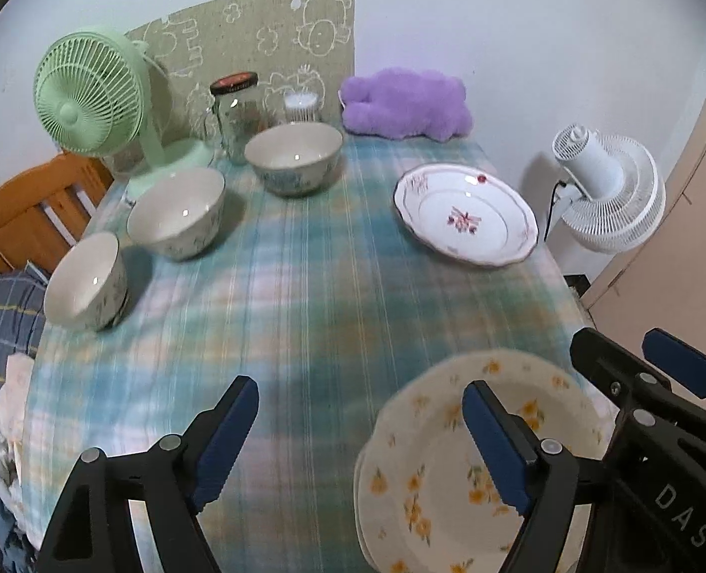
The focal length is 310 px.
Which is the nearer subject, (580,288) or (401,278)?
(401,278)

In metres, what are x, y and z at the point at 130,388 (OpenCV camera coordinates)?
(-0.225, 0.100, 0.239)

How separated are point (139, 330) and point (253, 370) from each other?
150mm

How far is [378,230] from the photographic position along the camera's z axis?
0.352 metres

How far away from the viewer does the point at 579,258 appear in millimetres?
1003

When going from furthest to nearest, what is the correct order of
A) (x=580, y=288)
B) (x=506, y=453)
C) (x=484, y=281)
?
(x=580, y=288)
(x=484, y=281)
(x=506, y=453)

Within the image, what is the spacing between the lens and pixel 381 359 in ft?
0.858

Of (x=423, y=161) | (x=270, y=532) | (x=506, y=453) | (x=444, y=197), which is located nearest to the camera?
(x=506, y=453)

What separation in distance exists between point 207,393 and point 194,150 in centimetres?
42.2

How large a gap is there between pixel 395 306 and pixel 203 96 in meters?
0.514

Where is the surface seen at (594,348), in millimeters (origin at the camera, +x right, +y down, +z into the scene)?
(93, 23, 90)

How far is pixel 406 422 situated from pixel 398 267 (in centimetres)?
17.0

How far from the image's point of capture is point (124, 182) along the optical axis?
1.494 feet

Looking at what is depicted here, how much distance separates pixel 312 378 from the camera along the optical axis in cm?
25.3

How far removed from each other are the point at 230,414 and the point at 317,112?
1.618 feet

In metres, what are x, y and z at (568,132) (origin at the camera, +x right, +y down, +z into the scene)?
(0.421, -0.310, 0.441)

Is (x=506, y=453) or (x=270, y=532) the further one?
(x=270, y=532)

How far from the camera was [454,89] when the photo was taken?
0.431 m

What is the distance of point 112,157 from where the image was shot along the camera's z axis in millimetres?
484

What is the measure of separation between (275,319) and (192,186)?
0.206m

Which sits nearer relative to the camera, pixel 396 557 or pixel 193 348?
pixel 396 557

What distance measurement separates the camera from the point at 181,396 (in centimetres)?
23.8

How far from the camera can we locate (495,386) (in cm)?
20.4
